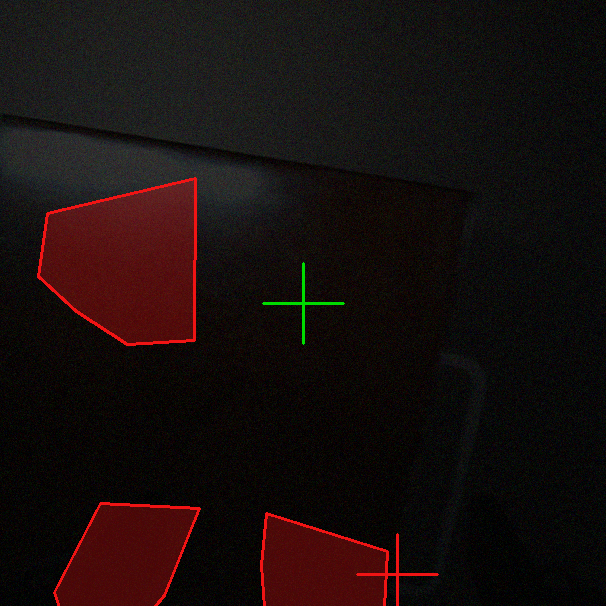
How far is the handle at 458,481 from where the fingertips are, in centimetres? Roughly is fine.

19

